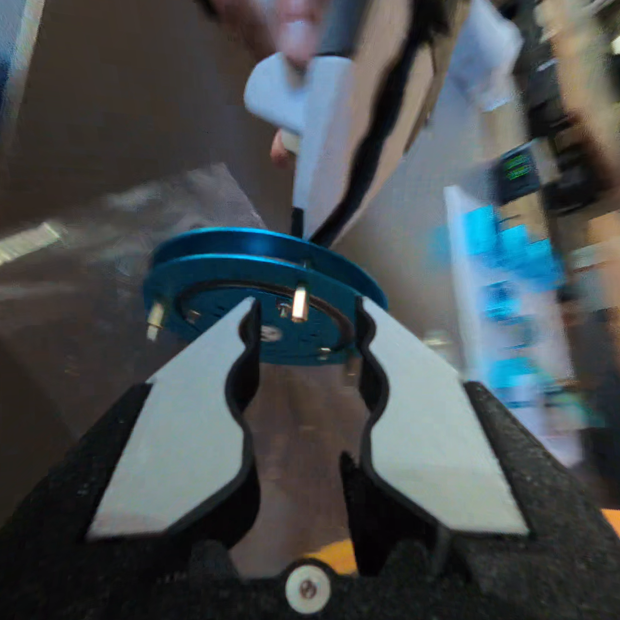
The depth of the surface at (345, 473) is 279 mm.
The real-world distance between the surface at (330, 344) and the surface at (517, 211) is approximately 630 mm.
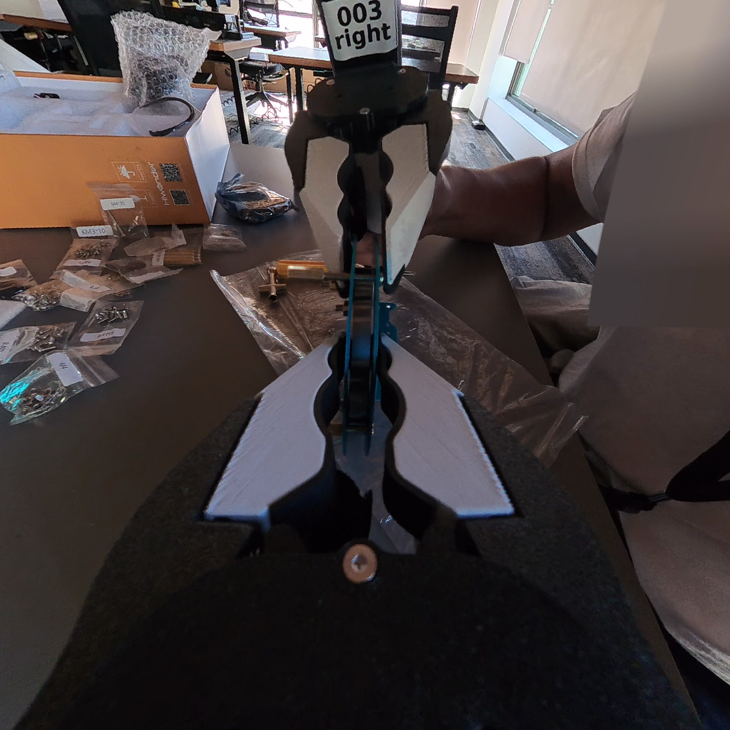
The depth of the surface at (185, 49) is 457 mm.
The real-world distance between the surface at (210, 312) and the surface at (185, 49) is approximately 481 mm.
